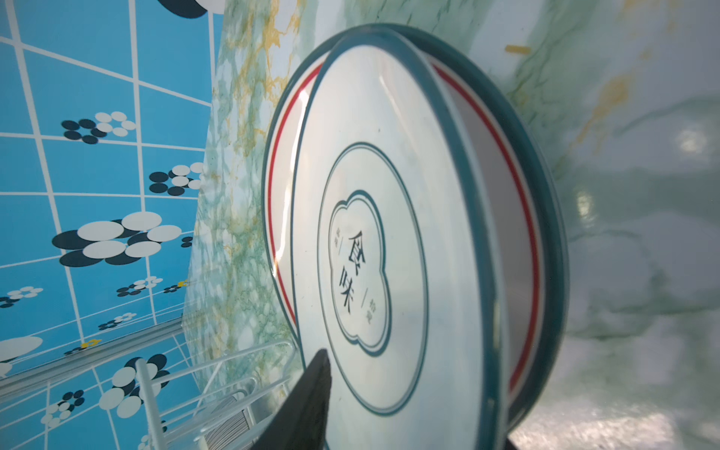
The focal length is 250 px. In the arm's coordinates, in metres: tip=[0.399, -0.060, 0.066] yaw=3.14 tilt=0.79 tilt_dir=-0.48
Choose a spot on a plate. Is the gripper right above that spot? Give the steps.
Plate: at (413, 311)
Spot straight below the gripper: (446, 307)
Error right in the image ≈ 0.007 m, ignoring height (the point only appears left of the landing spot because of the viewpoint)
Error up in the image ≈ 0.016 m
Image right, in the arm's axes = (cos(yaw), sin(yaw)) = (cos(3.14), sin(3.14)) = (-1.000, 0.002)
Image up, in the arm's axes = (-sin(yaw), cos(yaw)) = (-0.002, -1.000)
Move = error right · image right + error up · image up = 0.007 · (-1.000, 0.002) + 0.016 · (-0.002, -1.000) = (-0.007, -0.016) m
Goal = tip + move = (0.399, -0.060) + (-0.007, -0.016) = (0.392, -0.076) m
Length of the move = √((-0.007)² + (-0.016)²) = 0.017 m
Lined up (within 0.02 m)? 0.017 < 0.02, so yes
